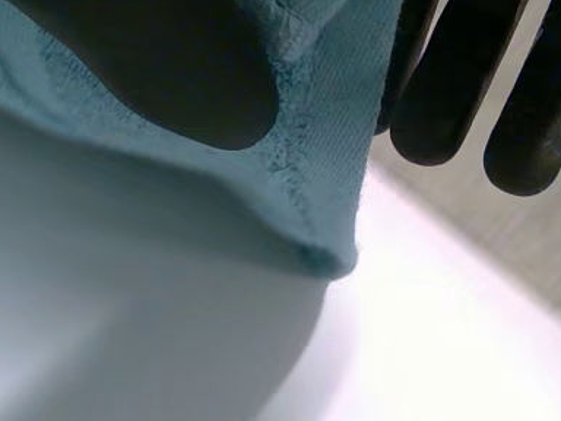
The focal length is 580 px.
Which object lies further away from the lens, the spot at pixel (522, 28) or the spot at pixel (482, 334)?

the spot at pixel (522, 28)

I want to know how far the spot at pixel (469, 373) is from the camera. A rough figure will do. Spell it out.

forty-one centimetres

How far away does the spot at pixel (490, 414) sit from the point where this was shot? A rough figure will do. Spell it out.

thirty-eight centimetres

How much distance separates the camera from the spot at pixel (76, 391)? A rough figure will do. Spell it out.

twenty-three centimetres

